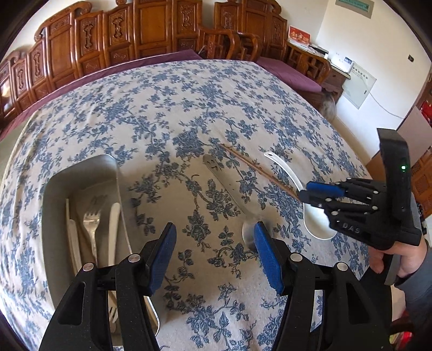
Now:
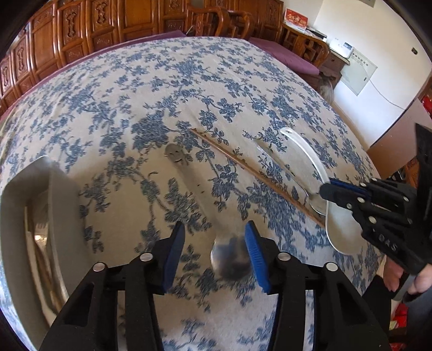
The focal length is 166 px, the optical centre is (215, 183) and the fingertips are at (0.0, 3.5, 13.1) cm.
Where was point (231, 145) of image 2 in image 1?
[251, 157]
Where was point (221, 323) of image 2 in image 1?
[248, 287]
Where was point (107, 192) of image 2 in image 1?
[157, 188]
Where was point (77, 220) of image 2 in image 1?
[130, 209]
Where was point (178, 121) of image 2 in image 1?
[210, 137]
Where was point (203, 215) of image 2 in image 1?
[235, 205]
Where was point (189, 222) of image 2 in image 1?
[224, 210]
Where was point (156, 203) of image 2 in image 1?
[199, 196]
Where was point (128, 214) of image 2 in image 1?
[177, 204]
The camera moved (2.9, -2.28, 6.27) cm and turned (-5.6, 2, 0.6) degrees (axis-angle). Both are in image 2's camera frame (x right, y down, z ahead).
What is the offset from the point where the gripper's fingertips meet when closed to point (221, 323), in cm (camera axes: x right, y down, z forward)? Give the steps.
Same point in image 1: (248, 287)
Lens distortion: too large to triangulate
Estimated depth ≈ 11.1 cm
Right of the camera ≈ 0.5 cm
Down from the camera ≈ 12.6 cm
Offset = (right, down, depth) − fingertips = (0.5, 12.6, 11.1) − (0.0, 3.5, 13.1) = (0.5, 9.1, -2.0) cm
If I closed now, would that point be between the fingertips? no
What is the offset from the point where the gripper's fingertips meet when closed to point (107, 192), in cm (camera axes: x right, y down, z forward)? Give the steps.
Same point in image 1: (157, 188)
Lens distortion: too large to triangulate
Estimated depth ≈ 14.9 cm
Right of the camera ≈ -11.5 cm
Down from the camera ≈ 0.9 cm
Offset = (right, down, depth) − fingertips = (-11.5, 0.9, 14.9) − (0.0, 3.5, 13.1) = (-11.5, -2.6, 1.8) cm
If I closed now, would that point be between the fingertips? no
